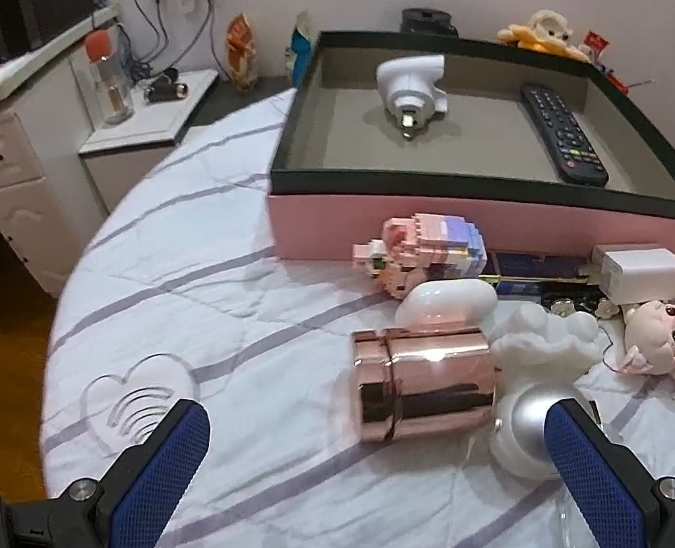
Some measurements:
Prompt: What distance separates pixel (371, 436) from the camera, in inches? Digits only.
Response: 5.8

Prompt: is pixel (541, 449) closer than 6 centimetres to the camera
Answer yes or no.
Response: no

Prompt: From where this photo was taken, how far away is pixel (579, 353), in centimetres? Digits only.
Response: 14.3

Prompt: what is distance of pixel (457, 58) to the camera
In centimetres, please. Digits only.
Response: 34.1

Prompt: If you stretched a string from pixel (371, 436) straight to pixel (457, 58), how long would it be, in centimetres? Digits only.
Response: 34.9

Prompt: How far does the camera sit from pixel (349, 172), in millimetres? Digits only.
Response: 189

